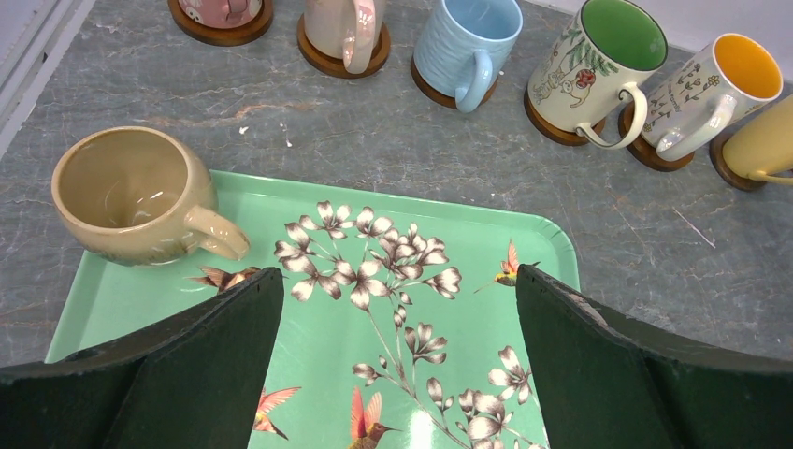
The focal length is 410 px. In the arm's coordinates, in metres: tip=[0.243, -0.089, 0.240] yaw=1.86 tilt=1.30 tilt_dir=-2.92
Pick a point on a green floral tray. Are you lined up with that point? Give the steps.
Green floral tray: pixel (421, 281)
Where the gripper would land, going straight down: (341, 347)
Error right in the image ~ 0.072 m
Error up in the image ~ 0.063 m
Image right, in the arm's axes = (cos(yaw), sin(yaw)) = (cos(1.86), sin(1.86)) = (-0.285, 0.958)
Image up, in the arm's axes = (-sin(yaw), cos(yaw)) = (-0.958, -0.285)
Move = error right * image right + error up * image up = 0.072 * (-0.285, 0.958) + 0.063 * (-0.958, -0.285) = (-0.081, 0.051) m
Target = tip + move = (0.243, -0.089) + (-0.081, 0.051) = (0.162, -0.038) m
Distance to move = sqrt((-0.081)**2 + 0.051**2) = 0.096 m
Lined up (within 0.02 m)? 0.096 >= 0.02, so no
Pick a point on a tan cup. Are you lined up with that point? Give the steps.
Tan cup: pixel (131, 196)
Where the gripper would land, going straight down: (341, 347)
Error right in the image ~ -0.186 m
Error up in the image ~ 0.116 m
Image right, in the arm's axes = (cos(yaw), sin(yaw)) = (cos(1.86), sin(1.86)) = (-0.285, 0.958)
Image up, in the arm's axes = (-sin(yaw), cos(yaw)) = (-0.958, -0.285)
Move = error right * image right + error up * image up = -0.186 * (-0.285, 0.958) + 0.116 * (-0.958, -0.285) = (-0.058, -0.211) m
Target = tip + move = (0.243, -0.089) + (-0.058, -0.211) = (0.185, -0.300) m
Distance to move = sqrt((-0.058)**2 + (-0.211)**2) = 0.219 m
Lined up (within 0.02 m)? 0.219 >= 0.02, so no
